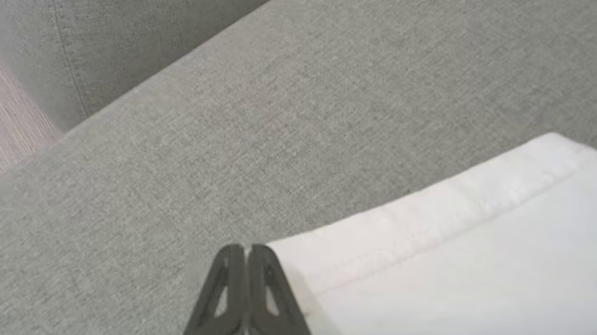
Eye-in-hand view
From the viewpoint of this photo, point (477, 100) is 202 mm away.
Point (174, 5) lies at roughly 319 mm from the camera.
Point (384, 79) lies at roughly 209 mm from the camera.
